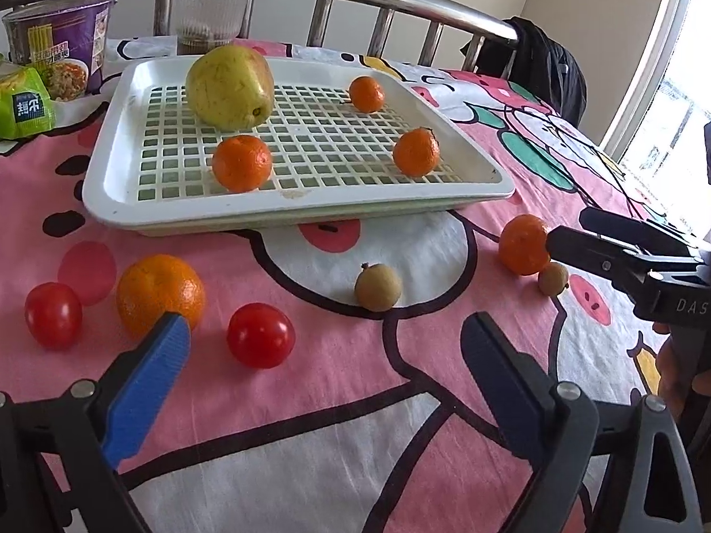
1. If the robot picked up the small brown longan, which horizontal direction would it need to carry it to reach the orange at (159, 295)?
left
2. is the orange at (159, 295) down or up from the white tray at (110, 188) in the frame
down
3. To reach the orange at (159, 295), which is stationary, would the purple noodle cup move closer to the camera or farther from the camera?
closer
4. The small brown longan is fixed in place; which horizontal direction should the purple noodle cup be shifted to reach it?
right
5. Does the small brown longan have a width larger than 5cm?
no
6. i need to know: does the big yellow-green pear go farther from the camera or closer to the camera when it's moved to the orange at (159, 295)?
closer
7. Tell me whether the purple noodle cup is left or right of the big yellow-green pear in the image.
left
